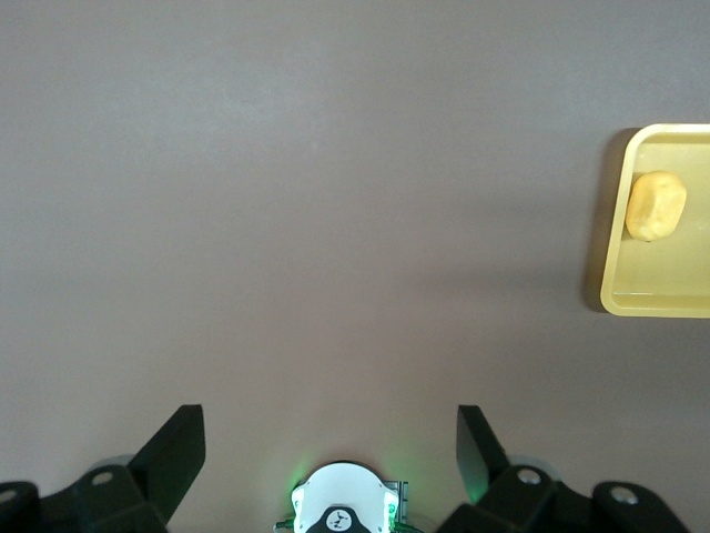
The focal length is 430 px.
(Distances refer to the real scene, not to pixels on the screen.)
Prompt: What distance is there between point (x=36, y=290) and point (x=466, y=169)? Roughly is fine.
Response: 69 centimetres

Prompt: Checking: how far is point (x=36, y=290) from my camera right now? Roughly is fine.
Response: 68 centimetres

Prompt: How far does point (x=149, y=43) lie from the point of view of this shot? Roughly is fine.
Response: 57 centimetres

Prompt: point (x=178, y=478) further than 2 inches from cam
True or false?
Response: true

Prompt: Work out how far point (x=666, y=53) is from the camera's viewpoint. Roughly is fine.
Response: 54 centimetres

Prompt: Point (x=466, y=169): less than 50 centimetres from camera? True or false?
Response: false

